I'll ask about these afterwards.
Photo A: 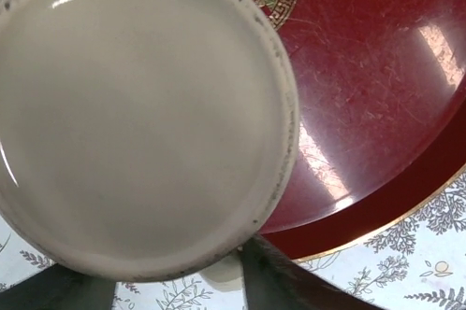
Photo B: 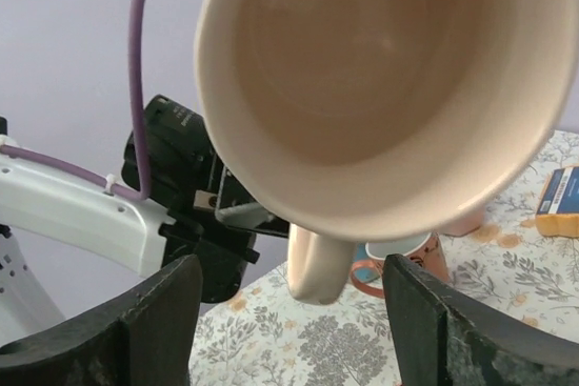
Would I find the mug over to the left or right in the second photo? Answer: right
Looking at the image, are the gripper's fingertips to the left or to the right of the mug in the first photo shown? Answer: right
